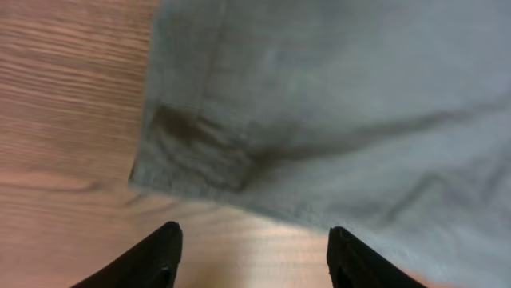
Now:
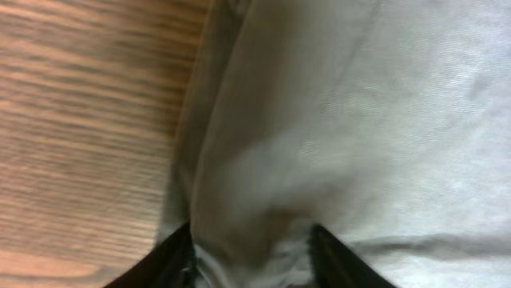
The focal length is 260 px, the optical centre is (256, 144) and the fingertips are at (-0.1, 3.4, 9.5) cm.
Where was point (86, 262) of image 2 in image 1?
[84, 178]
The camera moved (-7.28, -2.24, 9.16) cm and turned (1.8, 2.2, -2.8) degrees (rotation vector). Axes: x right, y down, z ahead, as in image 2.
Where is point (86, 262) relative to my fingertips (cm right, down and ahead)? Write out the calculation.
Match in image 1: (84, 178)
Lens distortion: small
Corrected for the turn = (84, 178) rotated by (-1.8, -2.2, 2.8) degrees = (67, 178)
Disparity in y = 178 − 262 = -84 px
Pixels from centre = 178 − 144 = 34 px
Depth = (focal length × move down − pixels from centre × move ahead) ÷ disparity = (260 × (-2.24) − 34 × 9.16) ÷ (-84) = (-582.4 − 311.44) ÷ (-84) = -893.84 ÷ (-84) = 10.6 cm
Right of the camera = (x − centre x) × depth ÷ focal length = (86 − 256) × 10.6 ÷ 260 = -6.9 cm
Down from the camera = (y − centre y) × depth ÷ focal length = (262 − 144) × 10.6 ÷ 260 = 4.8 cm
From the fingertips = (right, down, depth) − fingertips = (-6.9, 4.8, 10.6) − (-0.1, 3.4, 9.5) = (-6.8, 1.4, 1.1) cm
Between the fingers? no
